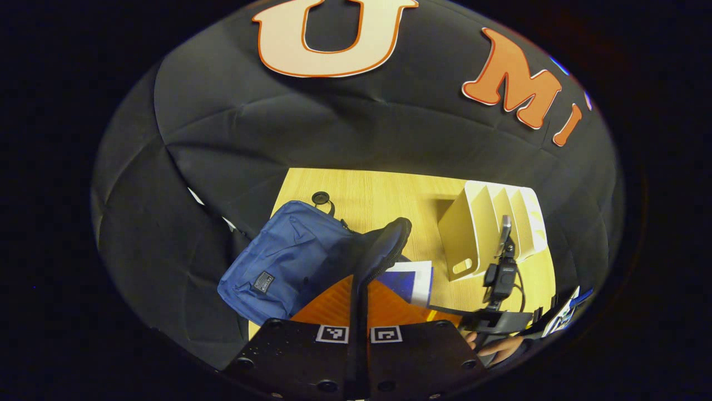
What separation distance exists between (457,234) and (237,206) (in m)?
0.790

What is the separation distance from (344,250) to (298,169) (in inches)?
17.01

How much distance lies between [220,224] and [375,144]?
679mm

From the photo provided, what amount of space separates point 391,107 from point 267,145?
0.375 metres

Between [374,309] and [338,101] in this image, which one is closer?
[374,309]

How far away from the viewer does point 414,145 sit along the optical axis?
0.494 metres

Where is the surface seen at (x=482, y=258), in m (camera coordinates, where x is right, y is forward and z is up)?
(0.358, 0.383, -0.173)

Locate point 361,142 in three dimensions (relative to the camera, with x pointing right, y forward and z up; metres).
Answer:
(0.021, 0.497, 0.207)

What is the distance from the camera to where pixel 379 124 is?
1.397 ft

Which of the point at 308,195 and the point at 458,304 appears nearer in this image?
the point at 458,304

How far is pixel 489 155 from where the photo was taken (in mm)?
480

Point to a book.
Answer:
(414, 278)

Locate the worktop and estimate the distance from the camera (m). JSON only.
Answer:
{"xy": [384, 195], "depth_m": 0.593}

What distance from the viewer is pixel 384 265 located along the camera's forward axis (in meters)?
0.137

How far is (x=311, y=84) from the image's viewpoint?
12.01 inches

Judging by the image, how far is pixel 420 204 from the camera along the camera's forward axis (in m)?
0.576

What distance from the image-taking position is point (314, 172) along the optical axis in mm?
640

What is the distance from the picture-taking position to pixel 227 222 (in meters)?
0.638

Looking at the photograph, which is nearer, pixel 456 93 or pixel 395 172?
pixel 456 93
